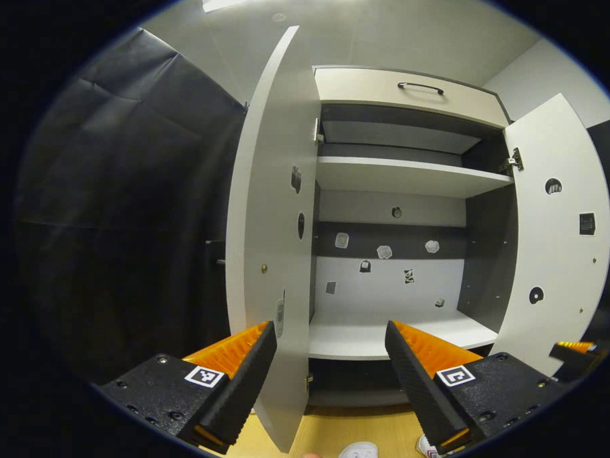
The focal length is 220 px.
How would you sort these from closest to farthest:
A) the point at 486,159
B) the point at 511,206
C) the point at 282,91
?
the point at 282,91, the point at 511,206, the point at 486,159

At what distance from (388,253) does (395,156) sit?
34.0 centimetres

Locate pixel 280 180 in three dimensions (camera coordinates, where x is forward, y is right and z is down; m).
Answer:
(0.189, -0.023, -0.049)

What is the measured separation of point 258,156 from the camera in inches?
5.48

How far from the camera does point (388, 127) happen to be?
0.483 m

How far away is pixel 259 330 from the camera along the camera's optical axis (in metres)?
0.128

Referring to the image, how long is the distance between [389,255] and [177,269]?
660mm

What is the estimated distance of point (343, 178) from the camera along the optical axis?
0.486 metres

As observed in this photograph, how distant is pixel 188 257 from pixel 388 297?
646 mm

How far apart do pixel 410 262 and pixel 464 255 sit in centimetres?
18.5

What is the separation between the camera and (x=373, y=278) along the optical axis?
0.578 meters

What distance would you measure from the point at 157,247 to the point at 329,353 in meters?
0.579

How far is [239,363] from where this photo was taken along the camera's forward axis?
0.289 ft

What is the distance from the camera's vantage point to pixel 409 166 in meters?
0.360

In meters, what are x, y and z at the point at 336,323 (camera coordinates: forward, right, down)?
(0.522, 0.077, 0.287)

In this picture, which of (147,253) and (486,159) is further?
(147,253)

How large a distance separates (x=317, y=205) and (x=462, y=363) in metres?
0.548

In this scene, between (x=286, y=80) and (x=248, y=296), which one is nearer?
(x=248, y=296)

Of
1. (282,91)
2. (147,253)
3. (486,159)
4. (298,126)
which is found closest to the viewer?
(282,91)

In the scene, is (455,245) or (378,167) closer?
(378,167)

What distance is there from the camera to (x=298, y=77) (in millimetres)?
204

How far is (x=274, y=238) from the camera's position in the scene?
0.602 feet

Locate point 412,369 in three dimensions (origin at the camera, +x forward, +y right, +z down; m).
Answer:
(0.072, 0.048, 0.077)
